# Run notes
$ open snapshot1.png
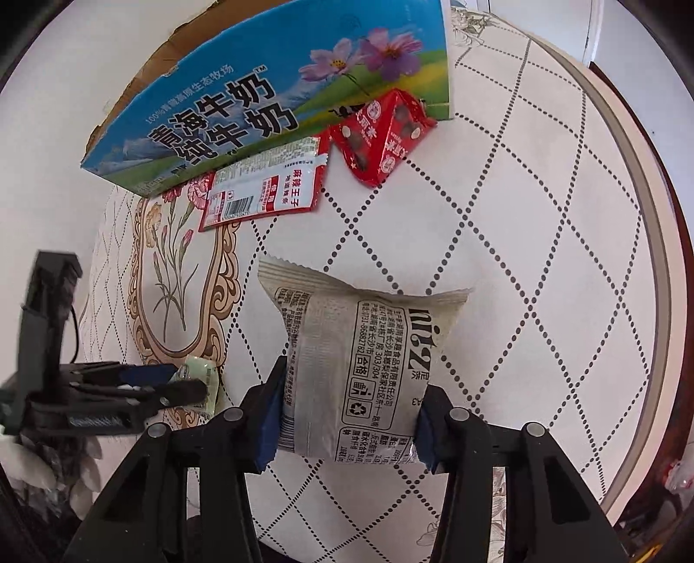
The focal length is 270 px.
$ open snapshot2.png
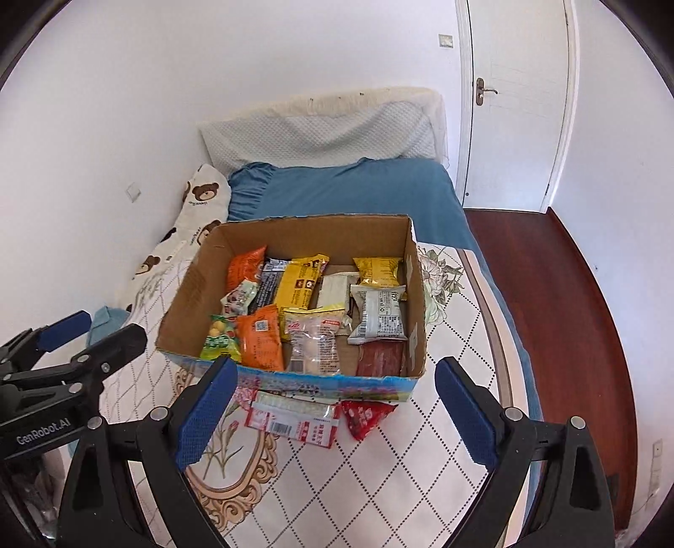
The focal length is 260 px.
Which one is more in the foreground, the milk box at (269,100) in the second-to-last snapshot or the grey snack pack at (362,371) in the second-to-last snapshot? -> grey snack pack
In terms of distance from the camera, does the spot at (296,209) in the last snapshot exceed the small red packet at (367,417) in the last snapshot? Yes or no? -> yes
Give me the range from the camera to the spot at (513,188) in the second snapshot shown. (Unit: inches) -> 62.5
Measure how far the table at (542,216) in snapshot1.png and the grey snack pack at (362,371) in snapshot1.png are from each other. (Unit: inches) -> 5.4
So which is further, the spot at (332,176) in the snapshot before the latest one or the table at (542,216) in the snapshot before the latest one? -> spot at (332,176) in the snapshot before the latest one
